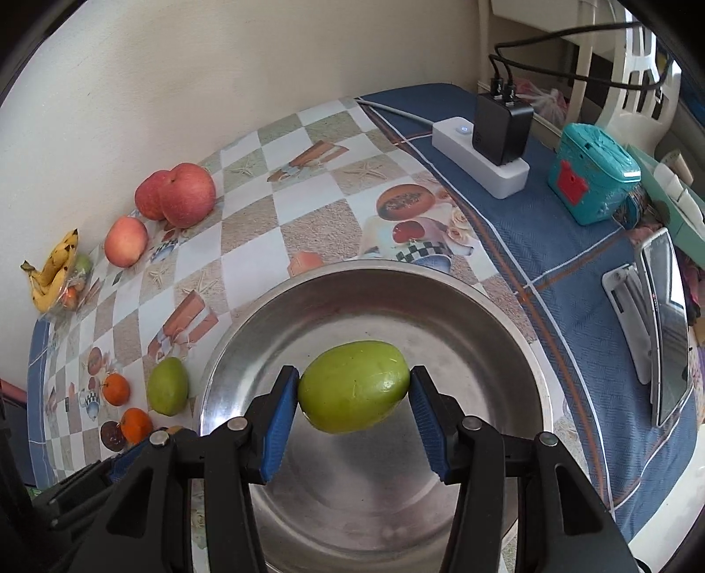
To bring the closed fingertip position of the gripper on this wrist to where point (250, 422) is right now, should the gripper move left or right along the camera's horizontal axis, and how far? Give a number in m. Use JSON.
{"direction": "left", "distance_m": 0.033}

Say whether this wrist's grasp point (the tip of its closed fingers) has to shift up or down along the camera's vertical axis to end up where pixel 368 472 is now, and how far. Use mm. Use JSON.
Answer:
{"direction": "down", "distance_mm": 73}

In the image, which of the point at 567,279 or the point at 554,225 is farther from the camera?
the point at 554,225

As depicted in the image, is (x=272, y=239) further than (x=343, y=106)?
No

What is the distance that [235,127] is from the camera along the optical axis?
328 mm

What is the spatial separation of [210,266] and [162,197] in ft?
0.387

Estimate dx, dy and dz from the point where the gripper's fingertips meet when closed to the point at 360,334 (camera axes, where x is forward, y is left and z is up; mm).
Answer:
(59, -5, 15)

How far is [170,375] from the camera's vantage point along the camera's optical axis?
17.7cm

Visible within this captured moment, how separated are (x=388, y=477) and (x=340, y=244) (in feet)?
0.580

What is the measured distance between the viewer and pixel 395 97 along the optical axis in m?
0.328

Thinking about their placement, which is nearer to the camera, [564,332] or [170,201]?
[564,332]

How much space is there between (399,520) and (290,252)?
22.0 cm

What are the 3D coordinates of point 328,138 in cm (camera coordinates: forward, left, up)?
(29.7, 2.8, 20.9)

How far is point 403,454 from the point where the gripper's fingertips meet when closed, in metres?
0.072

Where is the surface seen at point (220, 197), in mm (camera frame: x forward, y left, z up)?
(297, 167, 135)

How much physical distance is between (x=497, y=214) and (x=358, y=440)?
8.40 inches

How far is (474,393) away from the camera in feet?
0.514

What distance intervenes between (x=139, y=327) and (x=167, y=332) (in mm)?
55

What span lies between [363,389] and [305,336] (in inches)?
4.12

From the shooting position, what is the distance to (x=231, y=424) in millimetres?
73

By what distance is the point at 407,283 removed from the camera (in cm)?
17.3

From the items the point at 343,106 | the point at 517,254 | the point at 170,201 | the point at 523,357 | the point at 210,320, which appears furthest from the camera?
the point at 343,106

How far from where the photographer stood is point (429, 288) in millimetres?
167

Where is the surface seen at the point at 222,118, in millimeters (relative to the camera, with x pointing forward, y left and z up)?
(307, 196, 280)

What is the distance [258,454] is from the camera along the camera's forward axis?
0.066m

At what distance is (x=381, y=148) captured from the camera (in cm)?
27.2

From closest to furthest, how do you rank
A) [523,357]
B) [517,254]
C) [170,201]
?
1. [523,357]
2. [517,254]
3. [170,201]
